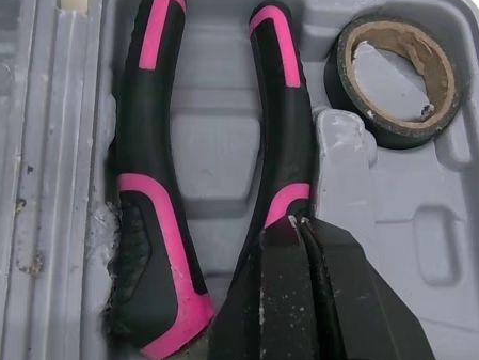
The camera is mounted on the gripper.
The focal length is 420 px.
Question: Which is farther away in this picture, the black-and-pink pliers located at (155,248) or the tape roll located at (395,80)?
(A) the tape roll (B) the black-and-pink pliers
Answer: A

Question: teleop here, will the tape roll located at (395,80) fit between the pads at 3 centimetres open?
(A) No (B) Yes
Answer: A

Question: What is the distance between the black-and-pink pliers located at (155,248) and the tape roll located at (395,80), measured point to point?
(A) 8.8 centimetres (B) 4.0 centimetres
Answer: A

